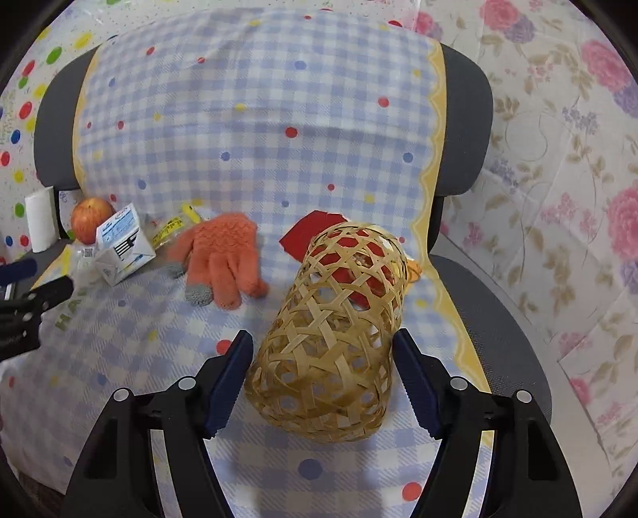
### Of the spot at pixel column 287, row 220 and the spot at pixel column 275, row 106, which lies nearer to the camera?
The spot at pixel column 275, row 106

### how far is it the spot at pixel column 276, row 183 to the spot at pixel column 255, row 367
Round it. Say it as you would aloud.
Twenty-six centimetres

### Estimate how far from the lens the spot at pixel column 276, row 183 is. Round it. Say it as you would aloud.
Thirty-one centimetres

### Tell me how far into the scene the spot at pixel column 255, row 367 sits, measured from the camera. Round it. Say it as you would aloud.
Ten centimetres

### the depth at the spot at pixel column 456, row 212? Round it. Say it as you would aloud.
Forty-seven centimetres

### Relative to the camera, is the spot at pixel column 144, row 312 farther off than the spot at pixel column 369, row 340? (Y/N)
Y

